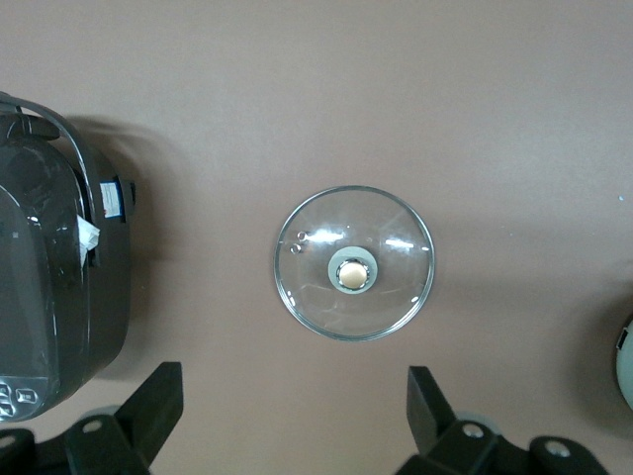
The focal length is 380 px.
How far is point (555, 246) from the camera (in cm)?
56.7
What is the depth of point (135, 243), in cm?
60.1
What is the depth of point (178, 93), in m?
0.559
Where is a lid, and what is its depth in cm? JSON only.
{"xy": [354, 254], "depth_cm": 54.9}
